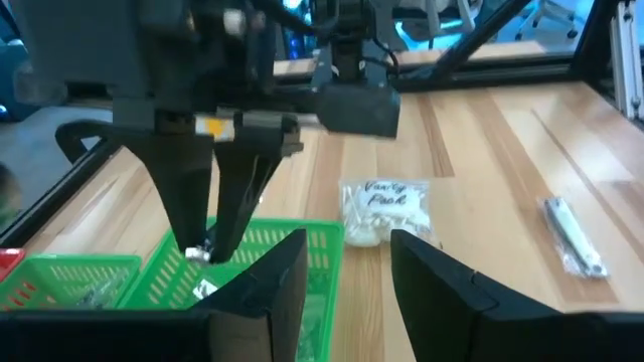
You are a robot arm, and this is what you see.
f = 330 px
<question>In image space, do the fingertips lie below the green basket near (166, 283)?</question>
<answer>No</answer>
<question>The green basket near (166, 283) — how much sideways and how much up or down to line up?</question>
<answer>Left: 14.0 centimeters, down: 11.2 centimeters</answer>
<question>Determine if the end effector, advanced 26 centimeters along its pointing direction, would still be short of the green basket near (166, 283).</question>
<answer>No</answer>
